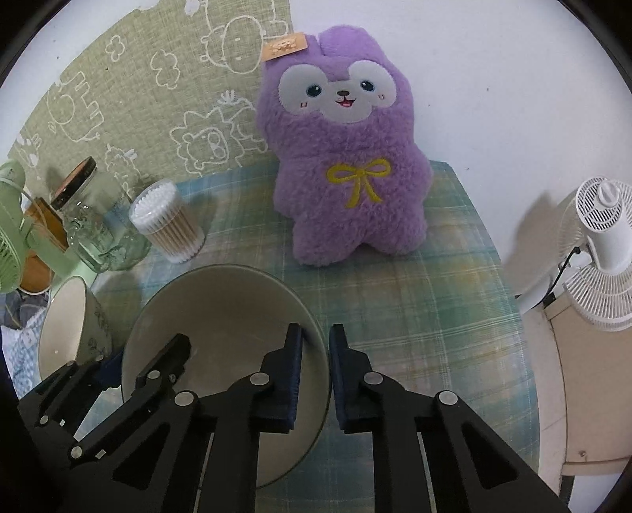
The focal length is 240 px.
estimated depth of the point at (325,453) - 13 centimeters
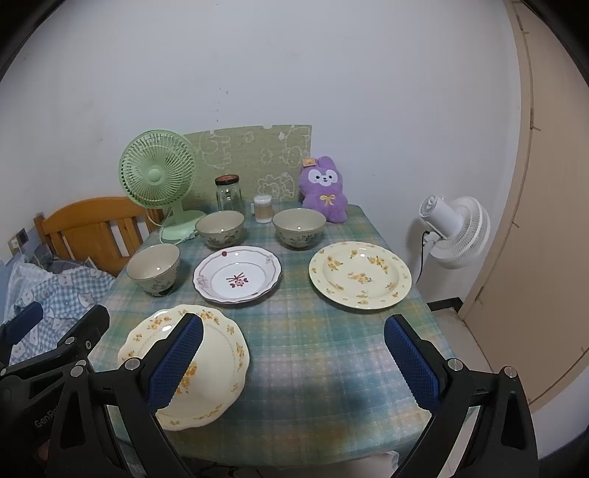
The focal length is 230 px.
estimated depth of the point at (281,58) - 51 centimeters
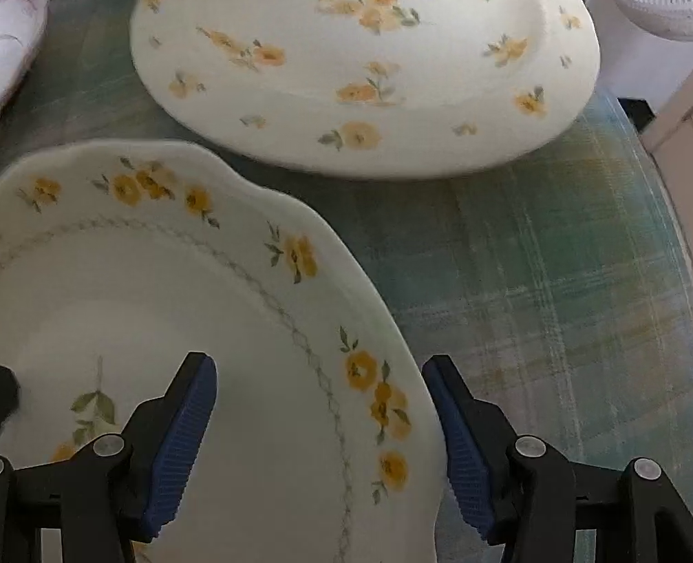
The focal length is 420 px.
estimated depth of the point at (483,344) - 14 centimeters
